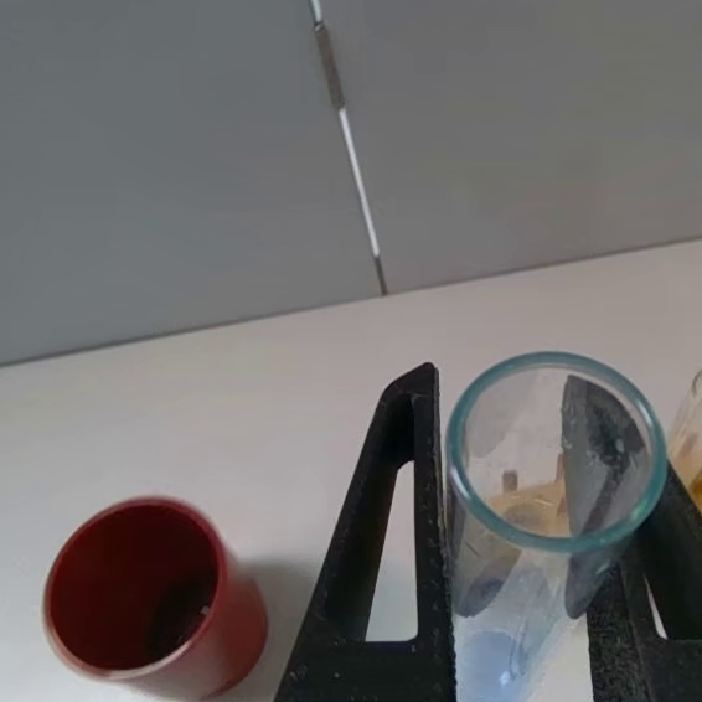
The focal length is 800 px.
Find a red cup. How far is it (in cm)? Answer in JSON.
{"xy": [151, 599], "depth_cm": 42.6}
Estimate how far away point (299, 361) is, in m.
0.509
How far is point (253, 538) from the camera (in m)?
0.454
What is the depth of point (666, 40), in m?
0.382
